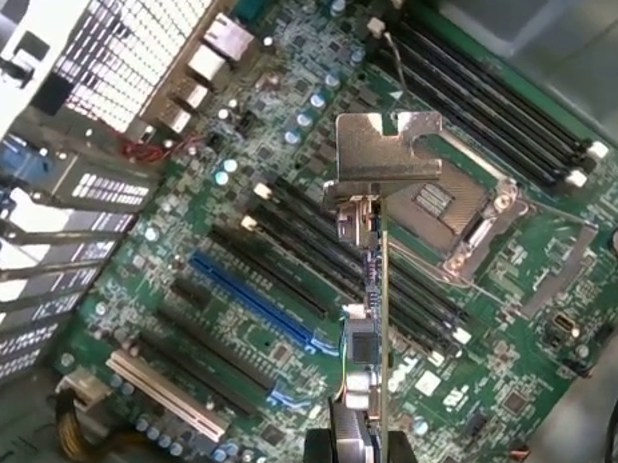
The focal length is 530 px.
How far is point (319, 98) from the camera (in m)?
0.31
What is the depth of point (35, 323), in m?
0.29
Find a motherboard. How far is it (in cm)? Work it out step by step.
Pixel: (220, 296)
Edge pixels: (176, 144), (550, 408)
Span in pixels = √((550 − 176)² + (408 − 144)²) = 458 px
Physical span ≈ 28.7 cm
Distance = focal length × physical span / span in pixels = 530 × 28.7 / 458 = 33.2 cm
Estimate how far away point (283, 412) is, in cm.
33.9
